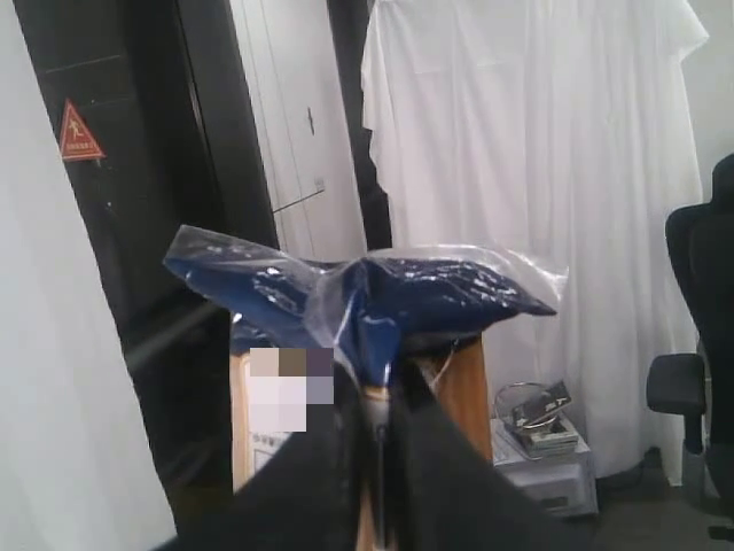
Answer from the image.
Q: Work out how far point x=591, y=301 is from the camera's viewpoint.
A: Approximately 6.7 ft.
Q: For this image, determine the depth of point x=543, y=223.
A: Roughly 6.7 ft.
Q: distance camera point x=651, y=200
A: The depth is 6.3 ft.
Q: Point x=416, y=85 is how far from the camera?
A: 7.1 ft.
Q: is point x=126, y=250 further away than 3 ft from cam
A: Yes
Q: Work out how far point x=608, y=308 is from the camera's viewpoint.
A: Somewhere near 6.6 ft.
Q: Tell me the distance from the viewpoint to point x=518, y=210.
A: Roughly 6.9 ft from the viewpoint.
